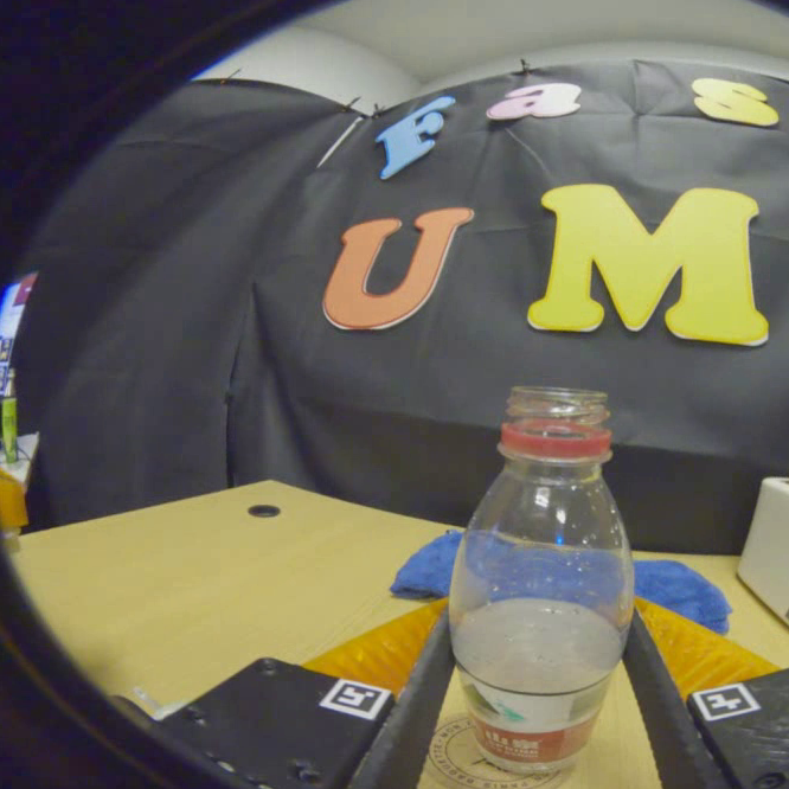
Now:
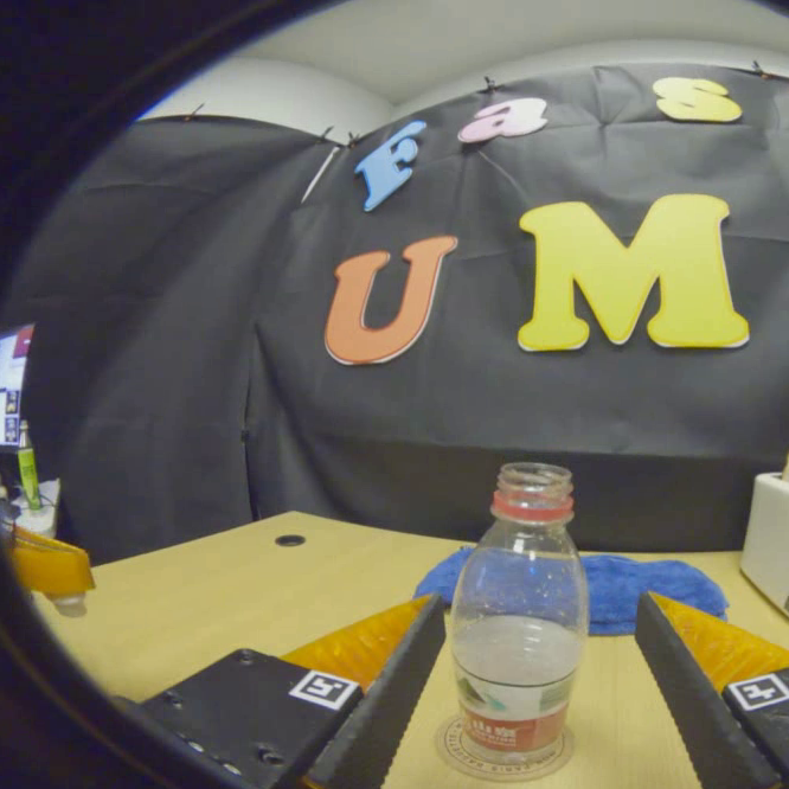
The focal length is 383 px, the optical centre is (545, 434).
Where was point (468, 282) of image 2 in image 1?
[481, 255]
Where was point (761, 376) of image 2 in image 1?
[776, 377]
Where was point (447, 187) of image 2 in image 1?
[469, 161]
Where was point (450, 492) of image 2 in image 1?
[439, 470]
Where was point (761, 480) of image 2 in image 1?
[768, 484]
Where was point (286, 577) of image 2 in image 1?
[256, 552]
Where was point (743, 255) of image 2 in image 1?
[768, 255]
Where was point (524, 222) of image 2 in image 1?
[546, 199]
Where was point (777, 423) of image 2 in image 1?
[787, 427]
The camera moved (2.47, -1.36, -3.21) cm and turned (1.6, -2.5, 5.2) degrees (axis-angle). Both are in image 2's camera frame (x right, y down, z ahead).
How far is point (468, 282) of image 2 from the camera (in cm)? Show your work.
Match in image 1: (481, 255)
Lens distortion: too large to triangulate
Depth by eye ≈ 67.4 cm
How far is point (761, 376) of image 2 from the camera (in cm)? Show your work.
Match in image 1: (776, 377)
Lens distortion: too large to triangulate
Depth by eye ≈ 48.0 cm
